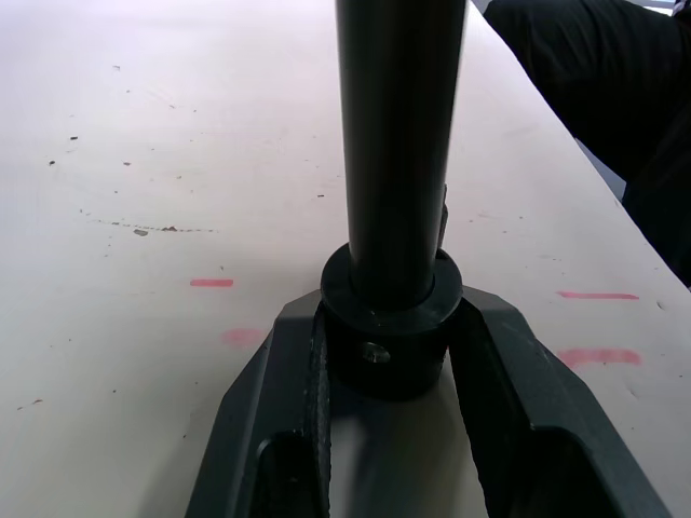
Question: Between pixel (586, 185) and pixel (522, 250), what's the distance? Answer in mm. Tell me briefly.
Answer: The vector from pixel (586, 185) to pixel (522, 250) has a length of 50 mm.

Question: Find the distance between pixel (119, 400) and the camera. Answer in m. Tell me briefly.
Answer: Pixel (119, 400) sits 0.087 m from the camera.

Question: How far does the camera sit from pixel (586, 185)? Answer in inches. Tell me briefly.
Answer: The z-distance from the camera to pixel (586, 185) is 6.0 in.

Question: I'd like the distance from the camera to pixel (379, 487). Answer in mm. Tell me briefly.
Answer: From the viewpoint of this photo, pixel (379, 487) is 80 mm away.

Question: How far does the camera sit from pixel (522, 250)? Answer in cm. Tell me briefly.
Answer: Along the camera's viewing axis, pixel (522, 250) is 12.6 cm out.

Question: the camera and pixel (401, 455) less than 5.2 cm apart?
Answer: No.

